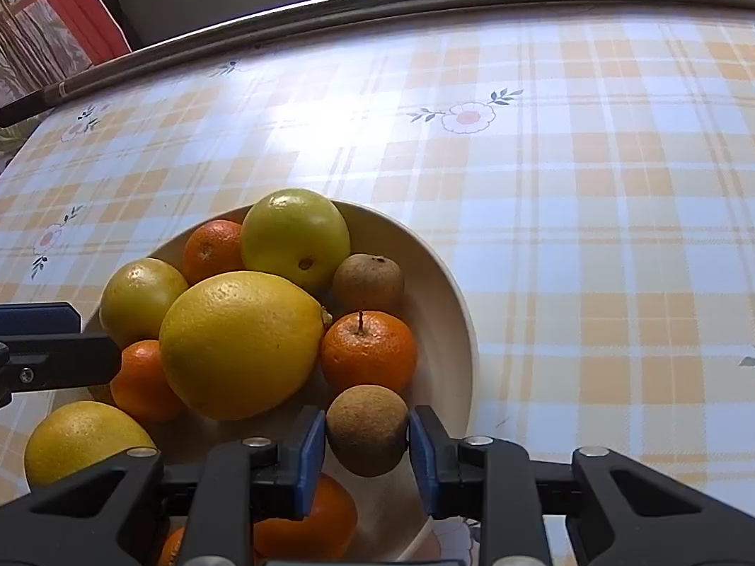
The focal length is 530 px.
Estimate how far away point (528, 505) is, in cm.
7.2
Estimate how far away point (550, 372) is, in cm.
19.0
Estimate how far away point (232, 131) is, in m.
0.360
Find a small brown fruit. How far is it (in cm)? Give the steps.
Position in the image: (364, 416)
Edges: (366, 384), (366, 477)
Span in the image = 477 − 384 = 93 px
Actual span ≈ 2.5 cm
Depth = focal length × actual span ÷ span in the image = 530 × 2.5 ÷ 93 = 14.2 cm
